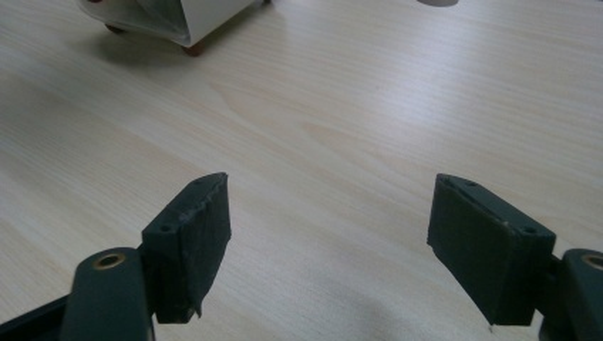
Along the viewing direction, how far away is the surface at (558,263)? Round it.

7cm

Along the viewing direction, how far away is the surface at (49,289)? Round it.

14cm

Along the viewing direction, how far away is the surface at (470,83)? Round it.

24cm

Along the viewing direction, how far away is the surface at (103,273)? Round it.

6cm

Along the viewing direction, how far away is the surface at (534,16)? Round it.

32cm

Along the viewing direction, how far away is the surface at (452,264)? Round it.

9cm

